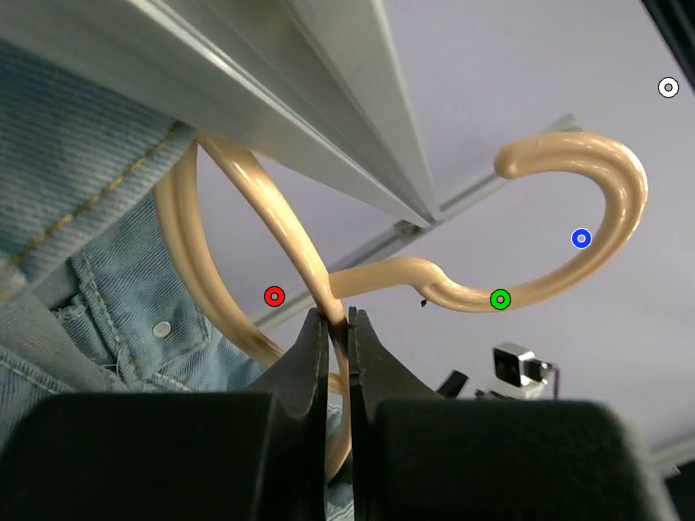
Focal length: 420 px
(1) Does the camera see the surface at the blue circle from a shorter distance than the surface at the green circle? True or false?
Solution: false
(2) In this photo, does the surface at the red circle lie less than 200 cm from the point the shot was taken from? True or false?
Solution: true
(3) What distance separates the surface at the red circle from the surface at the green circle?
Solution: From the surface at the red circle to the surface at the green circle it is 71.3 cm.
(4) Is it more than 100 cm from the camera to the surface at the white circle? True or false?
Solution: false
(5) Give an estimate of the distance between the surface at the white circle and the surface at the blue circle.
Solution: Taking depth into account, the surface at the white circle and the surface at the blue circle are 25.6 cm apart.
